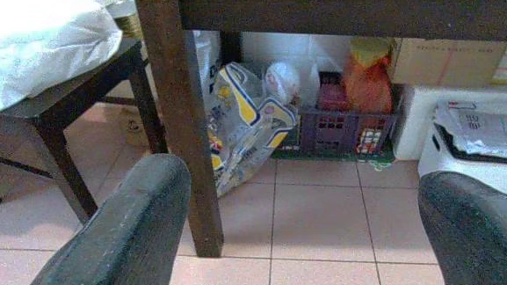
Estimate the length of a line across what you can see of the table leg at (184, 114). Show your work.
True size ≈ 6.8 cm
Opposite edges: (164, 120), (203, 110)
Apparent size = √((203 - 164)² + (120 - 110)²) = 40 px
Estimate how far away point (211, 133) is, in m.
1.011
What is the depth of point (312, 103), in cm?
113.5
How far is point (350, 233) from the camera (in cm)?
95.2
